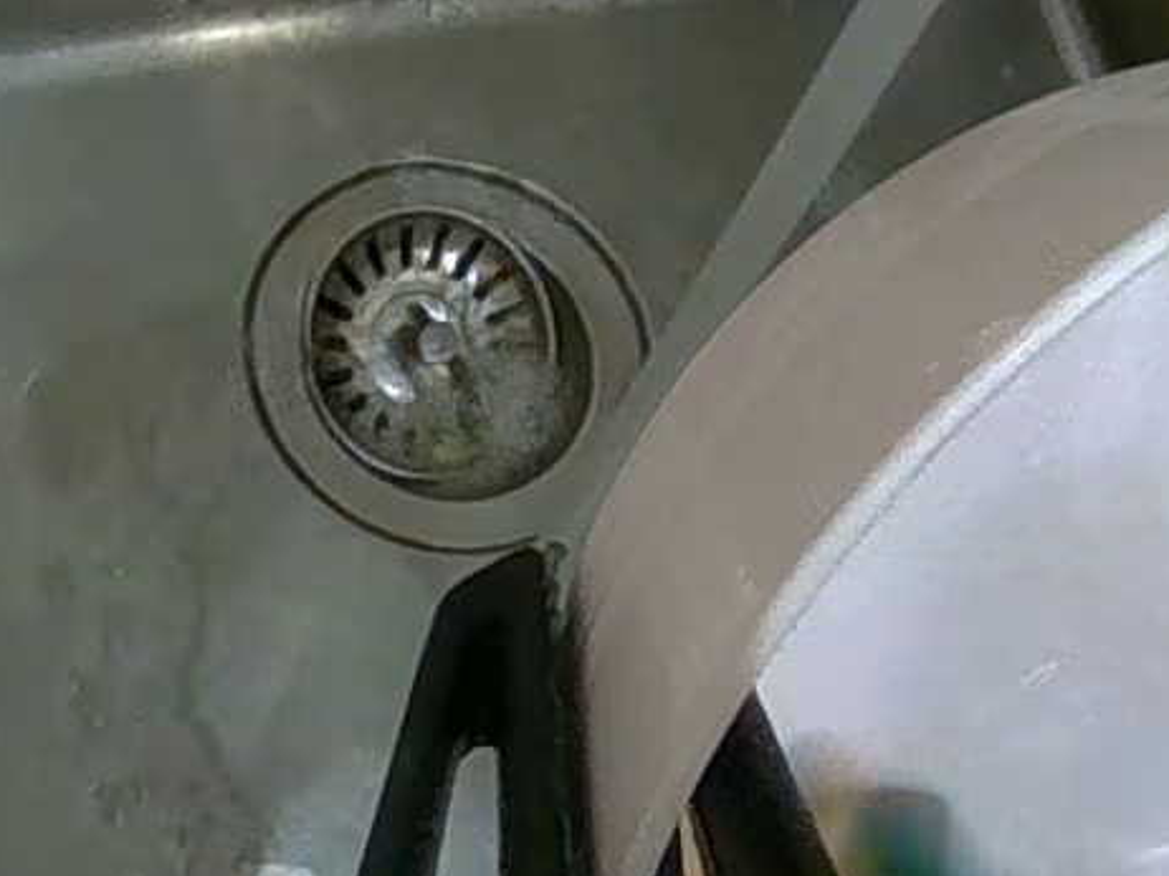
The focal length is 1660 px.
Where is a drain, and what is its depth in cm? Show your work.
Pixel: (444, 315)
Edges: (258, 279), (591, 414)
Span in pixels = √((591 - 258)² + (414 - 279)²) = 359 px
Actual span ≈ 9.9 cm
Depth = focal length × actual span / span in pixels = 1660 × 9.9 / 359 = 45.8 cm
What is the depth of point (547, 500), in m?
0.45
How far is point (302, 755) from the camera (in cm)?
42.6
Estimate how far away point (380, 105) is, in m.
0.47
